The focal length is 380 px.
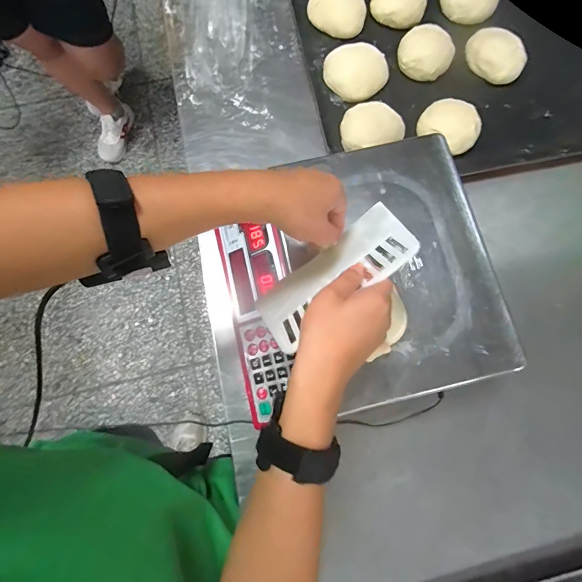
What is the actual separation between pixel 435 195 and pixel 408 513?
1.260 ft

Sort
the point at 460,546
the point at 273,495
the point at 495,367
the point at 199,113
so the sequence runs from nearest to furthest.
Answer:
the point at 273,495 < the point at 495,367 < the point at 460,546 < the point at 199,113

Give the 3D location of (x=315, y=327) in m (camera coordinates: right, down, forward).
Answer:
(0.018, 0.027, 0.283)

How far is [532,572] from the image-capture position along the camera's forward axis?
17.45 inches

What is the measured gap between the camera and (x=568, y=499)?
46.7 cm

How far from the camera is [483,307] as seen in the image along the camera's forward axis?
41.9cm

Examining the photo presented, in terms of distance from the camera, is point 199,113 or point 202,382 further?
point 202,382

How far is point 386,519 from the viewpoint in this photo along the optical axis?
0.463 metres

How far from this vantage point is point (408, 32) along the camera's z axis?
0.609 m

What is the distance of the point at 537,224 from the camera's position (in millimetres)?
560

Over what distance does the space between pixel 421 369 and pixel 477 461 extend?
17.6 cm

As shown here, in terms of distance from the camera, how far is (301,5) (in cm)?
63.6

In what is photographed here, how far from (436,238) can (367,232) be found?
0.110m

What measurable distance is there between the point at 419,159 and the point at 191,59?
1.361 ft

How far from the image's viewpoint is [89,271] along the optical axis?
253 mm

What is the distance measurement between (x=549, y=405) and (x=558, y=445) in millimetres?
49

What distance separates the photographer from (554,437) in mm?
487

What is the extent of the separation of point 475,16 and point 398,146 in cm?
36.6

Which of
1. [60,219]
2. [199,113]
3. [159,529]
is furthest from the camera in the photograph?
[199,113]

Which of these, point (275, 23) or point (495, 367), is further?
point (275, 23)

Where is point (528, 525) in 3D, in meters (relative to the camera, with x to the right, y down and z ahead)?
(0.287, 0.284, 0.458)

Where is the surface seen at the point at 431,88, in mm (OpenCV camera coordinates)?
(229, -329, 616)
